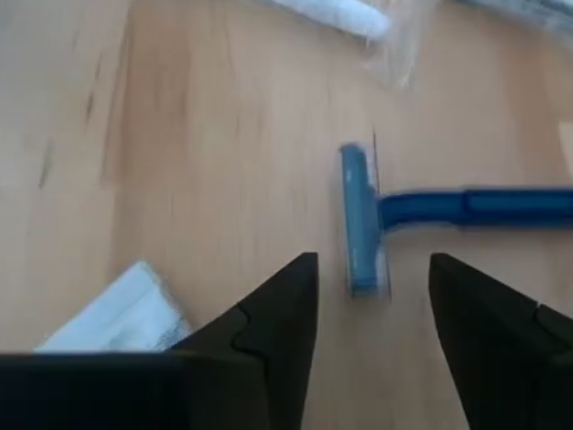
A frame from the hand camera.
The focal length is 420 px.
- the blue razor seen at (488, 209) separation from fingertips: 0.037 m.
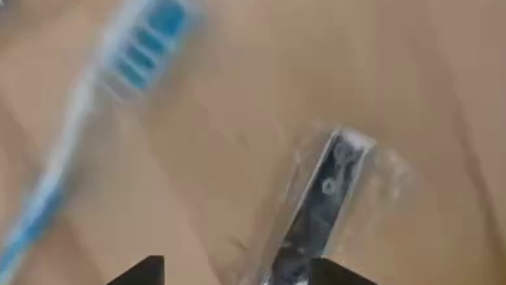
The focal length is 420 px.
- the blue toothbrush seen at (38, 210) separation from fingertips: 0.086 m.
